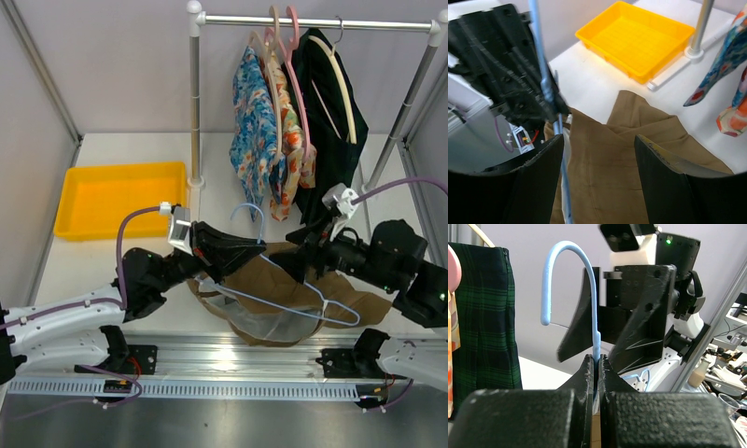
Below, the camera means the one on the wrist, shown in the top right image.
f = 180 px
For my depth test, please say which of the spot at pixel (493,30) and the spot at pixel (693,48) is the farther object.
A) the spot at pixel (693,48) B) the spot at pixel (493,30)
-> A)
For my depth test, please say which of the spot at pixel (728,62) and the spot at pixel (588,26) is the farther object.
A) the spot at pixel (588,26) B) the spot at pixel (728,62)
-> A)
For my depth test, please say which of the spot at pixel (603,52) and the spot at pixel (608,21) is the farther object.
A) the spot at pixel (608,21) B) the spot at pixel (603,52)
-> A)
